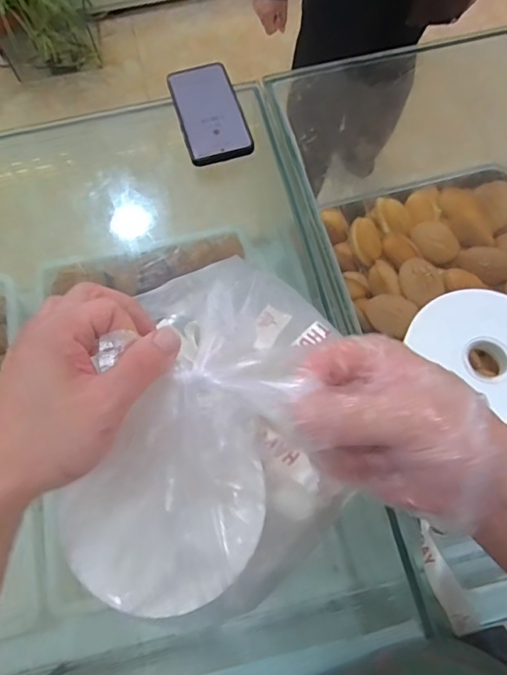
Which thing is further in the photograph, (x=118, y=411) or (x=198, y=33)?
(x=198, y=33)

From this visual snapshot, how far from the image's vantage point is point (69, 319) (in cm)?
27.0

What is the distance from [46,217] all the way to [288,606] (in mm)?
2105

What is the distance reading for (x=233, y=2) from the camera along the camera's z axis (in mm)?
2176

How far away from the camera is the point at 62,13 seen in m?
1.886

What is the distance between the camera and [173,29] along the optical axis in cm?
222.4

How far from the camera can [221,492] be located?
0.963ft

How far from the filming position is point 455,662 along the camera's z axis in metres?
0.335

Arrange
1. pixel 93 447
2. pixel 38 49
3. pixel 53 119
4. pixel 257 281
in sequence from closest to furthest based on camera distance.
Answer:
pixel 93 447 → pixel 257 281 → pixel 38 49 → pixel 53 119

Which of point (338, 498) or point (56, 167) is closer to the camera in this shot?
point (338, 498)

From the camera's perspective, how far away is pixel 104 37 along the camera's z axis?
220.8 cm

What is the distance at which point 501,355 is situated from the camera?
1.584ft

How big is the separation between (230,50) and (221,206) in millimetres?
846

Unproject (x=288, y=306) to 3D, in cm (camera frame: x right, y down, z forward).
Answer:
(2.6, -2.3, 38.2)

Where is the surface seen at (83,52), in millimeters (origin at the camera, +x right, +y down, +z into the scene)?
(-687, -1149, 2042)

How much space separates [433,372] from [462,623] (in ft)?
0.870

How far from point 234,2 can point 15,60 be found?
94.9cm

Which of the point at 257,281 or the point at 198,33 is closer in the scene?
the point at 257,281

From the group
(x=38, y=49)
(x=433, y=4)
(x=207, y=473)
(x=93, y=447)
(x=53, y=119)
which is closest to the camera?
(x=93, y=447)

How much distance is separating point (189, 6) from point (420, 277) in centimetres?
199.9

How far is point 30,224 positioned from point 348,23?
1704 mm

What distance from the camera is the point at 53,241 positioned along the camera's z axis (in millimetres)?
2206

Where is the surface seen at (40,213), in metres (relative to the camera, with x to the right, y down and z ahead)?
(-0.982, -0.571, 2.340)
